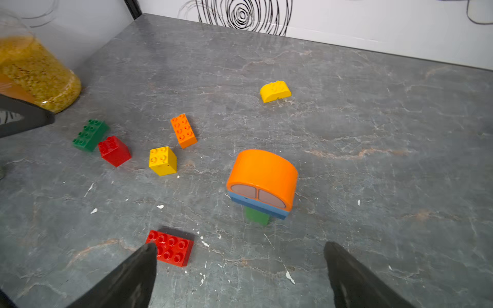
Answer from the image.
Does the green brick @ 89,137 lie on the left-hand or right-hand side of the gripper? left
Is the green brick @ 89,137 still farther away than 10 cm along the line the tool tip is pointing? yes
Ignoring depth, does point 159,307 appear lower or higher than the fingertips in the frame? lower
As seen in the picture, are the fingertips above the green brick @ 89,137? no
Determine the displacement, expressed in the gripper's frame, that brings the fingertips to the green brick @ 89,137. 30.8 cm left, then 4.0 cm down, then 25.9 cm forward
